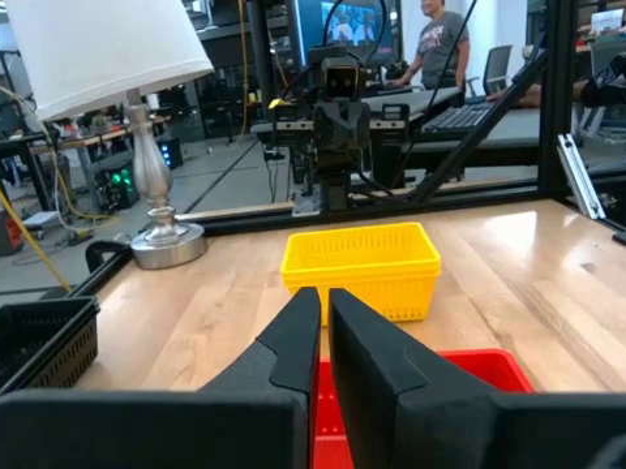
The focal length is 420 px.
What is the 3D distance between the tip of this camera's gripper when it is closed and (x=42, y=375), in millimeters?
334

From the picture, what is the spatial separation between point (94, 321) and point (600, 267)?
0.56m

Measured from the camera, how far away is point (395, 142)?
0.61 metres

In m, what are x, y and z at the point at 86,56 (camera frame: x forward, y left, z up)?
(0.496, 0.277, 0.218)

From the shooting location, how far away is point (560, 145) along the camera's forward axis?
709 mm

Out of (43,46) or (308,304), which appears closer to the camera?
(308,304)

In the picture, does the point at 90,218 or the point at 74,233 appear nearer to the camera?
the point at 74,233

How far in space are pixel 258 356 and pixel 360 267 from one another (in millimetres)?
350

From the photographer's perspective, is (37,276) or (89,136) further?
(89,136)

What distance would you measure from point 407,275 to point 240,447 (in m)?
0.39

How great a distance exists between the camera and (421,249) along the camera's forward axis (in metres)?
0.46

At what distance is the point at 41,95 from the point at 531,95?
0.88 metres

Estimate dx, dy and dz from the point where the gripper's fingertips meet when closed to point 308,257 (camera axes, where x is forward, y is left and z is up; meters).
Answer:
(0.419, 0.008, -0.008)

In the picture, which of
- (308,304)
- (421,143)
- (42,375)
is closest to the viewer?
(308,304)

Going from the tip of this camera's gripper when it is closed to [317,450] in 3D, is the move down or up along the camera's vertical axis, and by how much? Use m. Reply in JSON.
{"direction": "down", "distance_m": 0.117}

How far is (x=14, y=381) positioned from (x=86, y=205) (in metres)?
4.93

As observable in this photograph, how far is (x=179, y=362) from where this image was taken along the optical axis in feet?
1.34

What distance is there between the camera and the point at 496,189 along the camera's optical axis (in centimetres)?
79.6

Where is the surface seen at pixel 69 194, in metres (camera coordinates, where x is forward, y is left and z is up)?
(4.479, 2.698, 0.442)

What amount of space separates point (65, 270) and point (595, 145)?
4383mm

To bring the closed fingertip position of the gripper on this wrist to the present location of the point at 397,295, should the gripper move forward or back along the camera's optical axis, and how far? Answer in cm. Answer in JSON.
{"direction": "forward", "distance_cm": 32.0}

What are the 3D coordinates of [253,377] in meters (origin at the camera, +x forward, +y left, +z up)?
(0.062, 0.009, -0.021)

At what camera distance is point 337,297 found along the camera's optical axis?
10.0 cm

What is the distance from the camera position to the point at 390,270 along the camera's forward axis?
0.41 metres

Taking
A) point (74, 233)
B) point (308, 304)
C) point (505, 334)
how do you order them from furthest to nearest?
point (74, 233)
point (505, 334)
point (308, 304)

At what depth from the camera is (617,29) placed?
4174 mm

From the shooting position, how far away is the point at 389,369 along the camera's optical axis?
6.5 cm
